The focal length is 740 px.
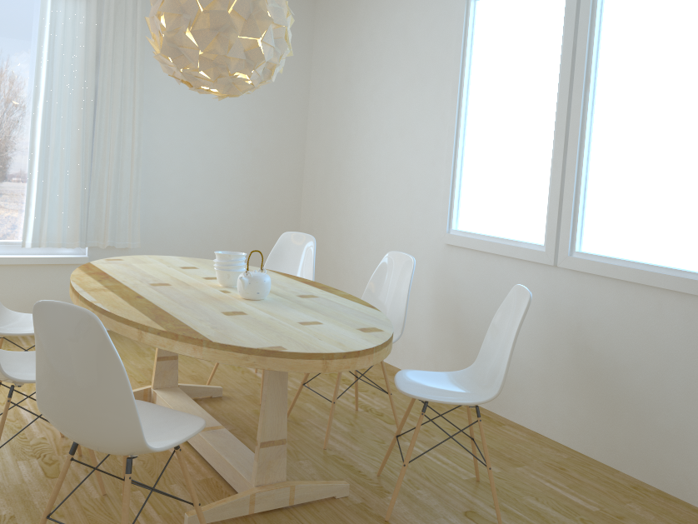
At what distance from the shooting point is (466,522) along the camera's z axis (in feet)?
9.63

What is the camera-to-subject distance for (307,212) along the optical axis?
6.06m

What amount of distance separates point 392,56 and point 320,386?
2.29 m

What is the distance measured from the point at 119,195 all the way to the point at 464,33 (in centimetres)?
267

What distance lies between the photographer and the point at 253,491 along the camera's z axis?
2.85 meters

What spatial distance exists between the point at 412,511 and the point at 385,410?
46.6 inches

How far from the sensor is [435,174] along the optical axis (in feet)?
15.3

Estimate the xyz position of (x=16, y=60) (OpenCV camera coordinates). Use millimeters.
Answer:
(-2254, -1363, 4917)

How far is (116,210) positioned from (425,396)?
3.17 metres

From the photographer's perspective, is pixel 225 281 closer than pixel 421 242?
Yes

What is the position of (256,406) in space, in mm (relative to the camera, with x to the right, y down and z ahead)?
(-496, 773, 4074)

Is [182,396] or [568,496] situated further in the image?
[182,396]

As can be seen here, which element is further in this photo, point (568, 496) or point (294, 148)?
point (294, 148)

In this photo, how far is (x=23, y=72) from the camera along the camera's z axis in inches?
195

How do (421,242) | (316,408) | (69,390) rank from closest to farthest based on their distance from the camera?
(69,390) < (316,408) < (421,242)

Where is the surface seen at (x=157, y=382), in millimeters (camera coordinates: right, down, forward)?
(-999, 624, 3925)

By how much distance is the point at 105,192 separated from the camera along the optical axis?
5197 millimetres

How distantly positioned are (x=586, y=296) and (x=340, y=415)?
1.43 metres

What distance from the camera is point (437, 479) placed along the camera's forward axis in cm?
331

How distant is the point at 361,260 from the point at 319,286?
68.1 inches

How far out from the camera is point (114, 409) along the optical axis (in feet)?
6.92

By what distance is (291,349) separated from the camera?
2.44 meters

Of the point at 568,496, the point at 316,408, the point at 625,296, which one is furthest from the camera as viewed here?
the point at 316,408
